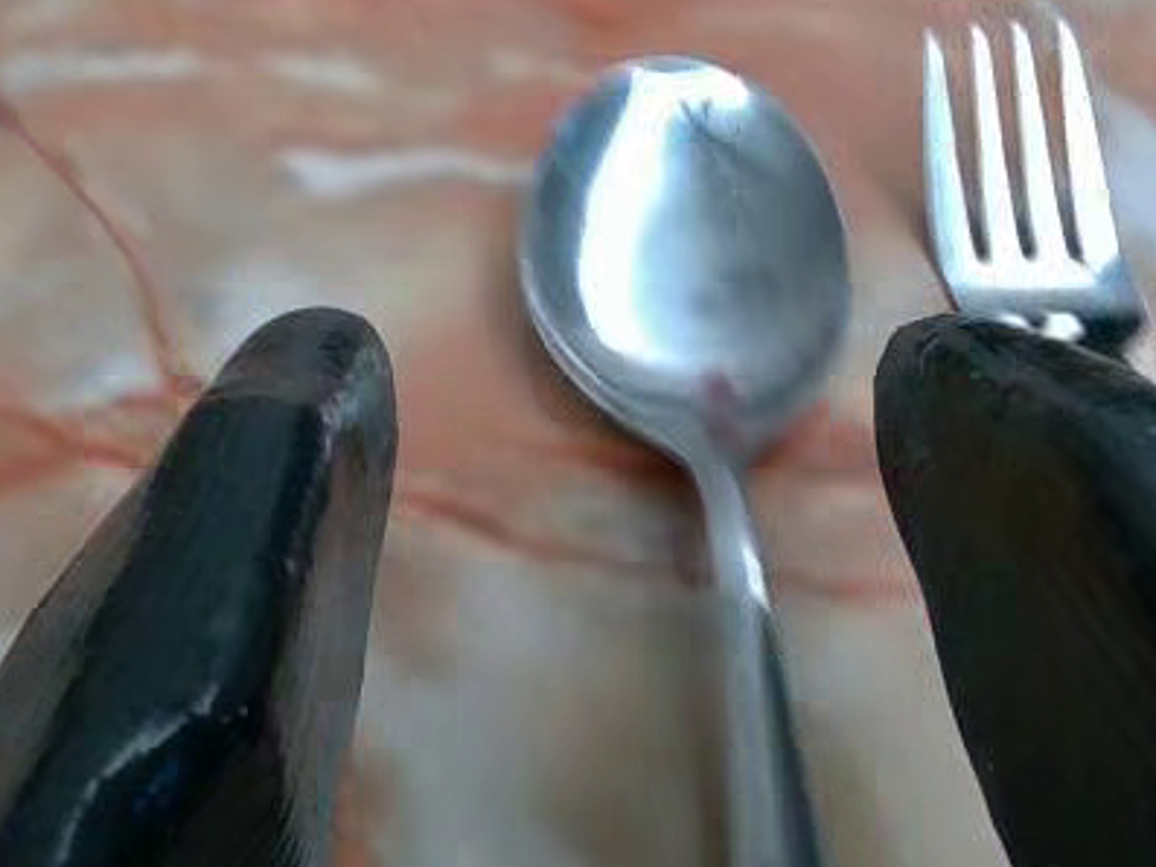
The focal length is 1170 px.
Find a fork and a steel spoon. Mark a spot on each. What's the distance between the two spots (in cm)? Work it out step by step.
Fork: pixel (1035, 283), depth ≈ 14.5 cm
Steel spoon: pixel (688, 251), depth ≈ 13.7 cm
Gap across the image ≈ 4.5 cm
Depth gap = 14.5 - 13.7 = 0.8 cm
Distance = √(gap across the image² + depth gap²) = √(4.5² + 0.8²) = 4.6 cm
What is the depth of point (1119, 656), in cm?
6.4
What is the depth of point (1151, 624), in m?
0.061
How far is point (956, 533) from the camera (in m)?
0.089
